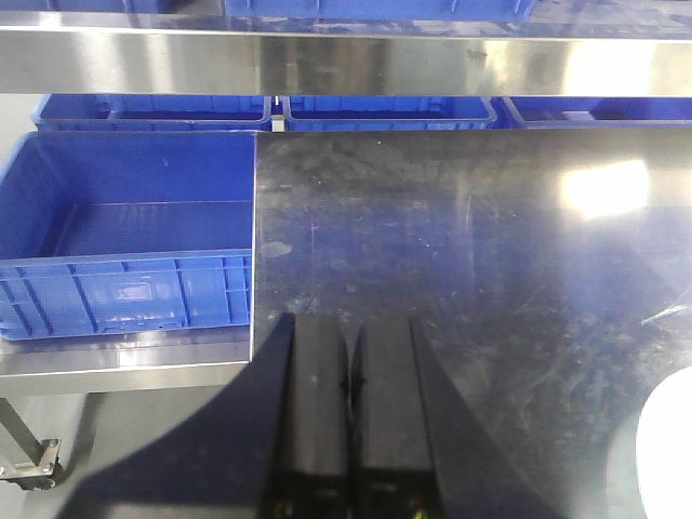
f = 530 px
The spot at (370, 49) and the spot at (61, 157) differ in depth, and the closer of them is the spot at (370, 49).
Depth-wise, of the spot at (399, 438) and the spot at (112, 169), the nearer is the spot at (399, 438).
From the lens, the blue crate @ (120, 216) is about 1.030 metres away.
